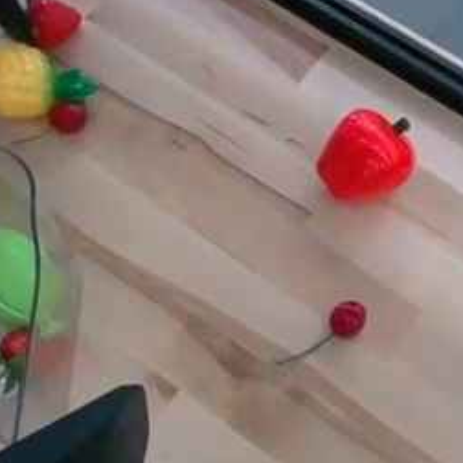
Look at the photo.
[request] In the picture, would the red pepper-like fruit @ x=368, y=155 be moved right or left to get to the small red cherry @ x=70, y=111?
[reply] left
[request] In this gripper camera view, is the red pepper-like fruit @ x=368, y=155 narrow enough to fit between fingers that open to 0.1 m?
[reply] yes
